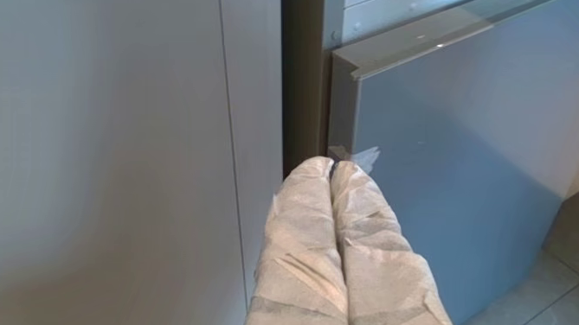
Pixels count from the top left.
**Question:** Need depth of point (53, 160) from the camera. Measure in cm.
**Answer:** It's 50.4 cm away.

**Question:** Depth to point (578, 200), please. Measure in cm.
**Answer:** 160.0 cm or so.

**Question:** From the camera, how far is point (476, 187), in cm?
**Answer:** Maybe 88.3 cm.

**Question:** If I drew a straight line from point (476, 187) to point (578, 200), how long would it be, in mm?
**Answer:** About 891 mm apart.

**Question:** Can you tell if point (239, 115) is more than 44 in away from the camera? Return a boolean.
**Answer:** False

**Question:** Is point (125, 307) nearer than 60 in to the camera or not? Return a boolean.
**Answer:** True

